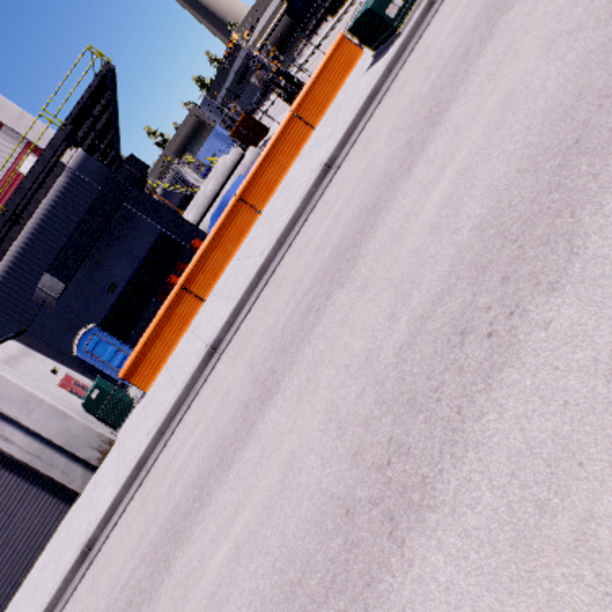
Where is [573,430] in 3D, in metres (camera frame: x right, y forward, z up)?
(1.47, 3.28, -0.69)

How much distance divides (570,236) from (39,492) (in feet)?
51.8

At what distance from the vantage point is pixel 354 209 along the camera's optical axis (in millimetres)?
9220

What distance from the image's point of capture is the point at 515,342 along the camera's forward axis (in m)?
4.07

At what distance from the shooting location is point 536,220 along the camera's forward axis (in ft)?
15.4

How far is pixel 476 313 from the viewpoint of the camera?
4.65 meters

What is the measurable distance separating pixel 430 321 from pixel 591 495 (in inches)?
92.1

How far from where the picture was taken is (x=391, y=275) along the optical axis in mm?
6427

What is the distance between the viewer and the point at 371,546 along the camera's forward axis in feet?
13.4

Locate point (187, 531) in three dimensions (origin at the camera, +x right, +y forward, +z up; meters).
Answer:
(-1.67, 7.18, -3.08)

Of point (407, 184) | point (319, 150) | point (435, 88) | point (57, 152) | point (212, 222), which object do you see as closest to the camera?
point (407, 184)

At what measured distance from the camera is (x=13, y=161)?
68.1ft

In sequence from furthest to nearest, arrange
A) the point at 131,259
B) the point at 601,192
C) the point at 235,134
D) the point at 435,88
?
the point at 235,134 → the point at 131,259 → the point at 435,88 → the point at 601,192

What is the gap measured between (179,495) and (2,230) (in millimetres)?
16342

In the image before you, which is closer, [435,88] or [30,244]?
[435,88]

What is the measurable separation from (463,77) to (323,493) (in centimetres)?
664

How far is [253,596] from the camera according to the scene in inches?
196

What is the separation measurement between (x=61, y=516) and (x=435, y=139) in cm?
1469

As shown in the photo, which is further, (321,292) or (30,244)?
(30,244)

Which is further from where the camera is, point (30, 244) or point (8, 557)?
point (30, 244)

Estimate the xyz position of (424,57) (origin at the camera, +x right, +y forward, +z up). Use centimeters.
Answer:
(238, 1115, 522)

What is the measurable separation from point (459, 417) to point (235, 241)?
12.8m

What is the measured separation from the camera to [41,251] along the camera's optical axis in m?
21.3
